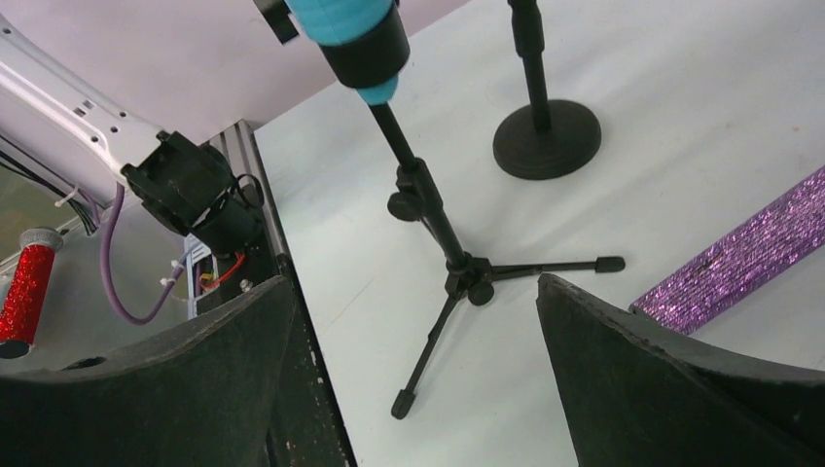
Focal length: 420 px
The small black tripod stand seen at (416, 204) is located 10.9 cm from the end effector's fingertips.
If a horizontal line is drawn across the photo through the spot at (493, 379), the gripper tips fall above it.
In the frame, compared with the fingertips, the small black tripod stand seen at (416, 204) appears higher.
